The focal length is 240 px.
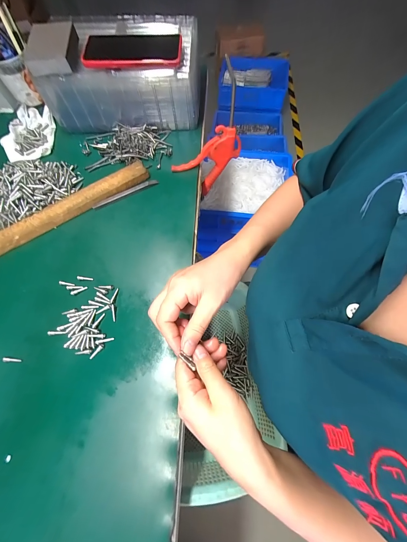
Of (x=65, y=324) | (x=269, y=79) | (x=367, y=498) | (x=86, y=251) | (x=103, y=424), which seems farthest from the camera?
(x=269, y=79)

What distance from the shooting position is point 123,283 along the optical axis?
1.190 ft

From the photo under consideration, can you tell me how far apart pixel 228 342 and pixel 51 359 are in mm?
286

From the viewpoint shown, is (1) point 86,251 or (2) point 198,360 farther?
(1) point 86,251

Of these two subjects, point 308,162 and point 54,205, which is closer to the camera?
point 308,162

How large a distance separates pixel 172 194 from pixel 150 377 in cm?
30.0

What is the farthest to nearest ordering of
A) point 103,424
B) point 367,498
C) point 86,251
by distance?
point 86,251, point 103,424, point 367,498

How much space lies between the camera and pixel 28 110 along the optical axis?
0.484 m

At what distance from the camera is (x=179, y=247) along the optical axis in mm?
381

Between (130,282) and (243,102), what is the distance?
135.9 centimetres

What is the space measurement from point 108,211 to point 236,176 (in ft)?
1.804

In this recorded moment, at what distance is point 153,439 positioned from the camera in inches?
11.24

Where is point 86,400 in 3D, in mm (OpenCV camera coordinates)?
(-151, 168, 305)

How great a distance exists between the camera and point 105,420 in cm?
29.6

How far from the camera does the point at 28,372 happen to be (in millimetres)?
320

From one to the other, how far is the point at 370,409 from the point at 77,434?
317 mm

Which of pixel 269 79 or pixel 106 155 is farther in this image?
pixel 269 79

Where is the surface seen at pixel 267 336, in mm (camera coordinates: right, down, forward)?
(60, 61, 219)

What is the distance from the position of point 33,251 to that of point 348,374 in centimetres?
44.4

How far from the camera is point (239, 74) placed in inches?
56.19

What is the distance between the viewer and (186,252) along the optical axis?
0.377 meters

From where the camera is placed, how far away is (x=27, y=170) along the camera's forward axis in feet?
1.354

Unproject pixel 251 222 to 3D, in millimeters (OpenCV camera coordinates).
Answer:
(63, -64, 310)
